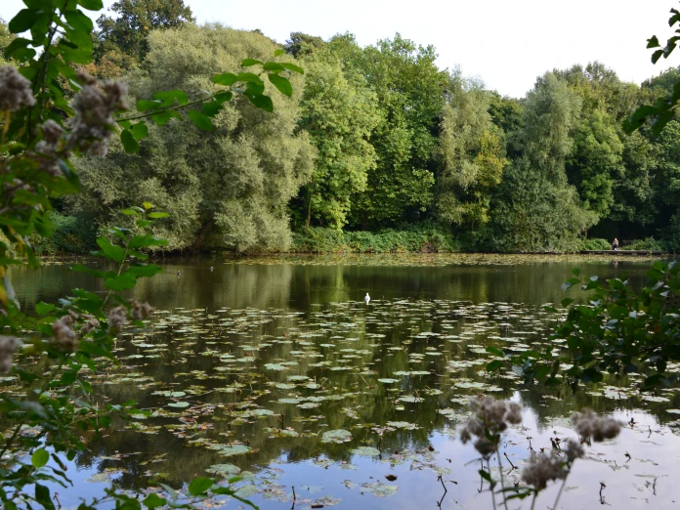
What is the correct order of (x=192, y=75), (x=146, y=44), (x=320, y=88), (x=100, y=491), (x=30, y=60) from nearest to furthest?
(x=30, y=60), (x=100, y=491), (x=192, y=75), (x=320, y=88), (x=146, y=44)

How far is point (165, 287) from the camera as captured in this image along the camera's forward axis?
13934 millimetres

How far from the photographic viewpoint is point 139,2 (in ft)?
123

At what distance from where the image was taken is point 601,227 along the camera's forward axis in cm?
3492

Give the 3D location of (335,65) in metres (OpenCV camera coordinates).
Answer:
(-0.21, -8.97, 28.24)

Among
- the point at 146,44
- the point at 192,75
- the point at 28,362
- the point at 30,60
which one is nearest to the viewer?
the point at 30,60

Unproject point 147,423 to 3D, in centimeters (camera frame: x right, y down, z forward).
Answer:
(-152, 133, 469)

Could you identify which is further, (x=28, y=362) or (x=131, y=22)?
(x=131, y=22)

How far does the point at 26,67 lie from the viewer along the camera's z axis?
1.31 metres

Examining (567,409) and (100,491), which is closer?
(100,491)

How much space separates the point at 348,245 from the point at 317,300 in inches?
678

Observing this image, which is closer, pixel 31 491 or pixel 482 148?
pixel 31 491

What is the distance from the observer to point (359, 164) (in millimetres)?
28699

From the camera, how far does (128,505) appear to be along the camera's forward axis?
1393mm

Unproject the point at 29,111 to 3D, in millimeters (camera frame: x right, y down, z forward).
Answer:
(-617, -285, 1186)

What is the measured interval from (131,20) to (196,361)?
36.5 meters

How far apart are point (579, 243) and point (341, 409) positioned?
29.5 metres

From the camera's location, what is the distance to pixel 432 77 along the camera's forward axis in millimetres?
32787

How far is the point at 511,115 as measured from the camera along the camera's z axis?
112 feet

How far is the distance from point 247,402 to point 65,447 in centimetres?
361

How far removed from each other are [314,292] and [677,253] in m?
26.2

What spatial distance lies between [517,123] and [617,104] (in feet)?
20.9

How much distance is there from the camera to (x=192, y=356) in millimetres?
7032
